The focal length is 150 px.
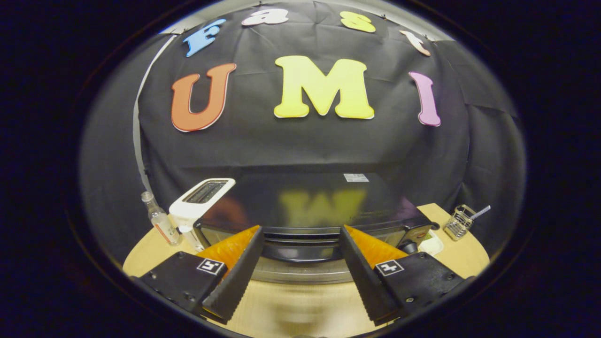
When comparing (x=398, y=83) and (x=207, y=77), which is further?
(x=398, y=83)

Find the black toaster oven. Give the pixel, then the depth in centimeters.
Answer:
(310, 197), 24.0 centimeters

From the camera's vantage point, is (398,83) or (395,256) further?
(398,83)

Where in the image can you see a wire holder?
(459, 220)

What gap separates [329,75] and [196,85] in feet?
1.742

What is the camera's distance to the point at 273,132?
476 millimetres

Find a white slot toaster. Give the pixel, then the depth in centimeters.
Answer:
(202, 197), 29.2 centimeters

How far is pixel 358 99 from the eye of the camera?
457 mm

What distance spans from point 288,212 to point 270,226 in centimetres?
4.0

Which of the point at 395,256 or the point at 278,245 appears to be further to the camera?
the point at 278,245

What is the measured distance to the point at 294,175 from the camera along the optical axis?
0.346m

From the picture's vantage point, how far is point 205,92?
399 mm

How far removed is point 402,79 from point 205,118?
813 millimetres

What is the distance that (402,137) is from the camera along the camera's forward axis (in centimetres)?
48.8

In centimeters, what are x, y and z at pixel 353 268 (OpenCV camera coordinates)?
(3.7, 8.4, 8.6)

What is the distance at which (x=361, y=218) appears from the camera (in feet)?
0.584

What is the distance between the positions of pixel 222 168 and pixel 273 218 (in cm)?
40.3

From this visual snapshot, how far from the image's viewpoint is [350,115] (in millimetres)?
471

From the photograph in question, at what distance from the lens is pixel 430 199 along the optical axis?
0.578 m

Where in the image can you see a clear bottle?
(159,220)

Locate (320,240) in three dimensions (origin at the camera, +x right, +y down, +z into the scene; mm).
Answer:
(18, 89, 153)

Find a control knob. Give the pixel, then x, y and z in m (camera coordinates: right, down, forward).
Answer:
(409, 246), at (0.149, 0.123, 0.149)

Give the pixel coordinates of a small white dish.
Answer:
[433, 244]
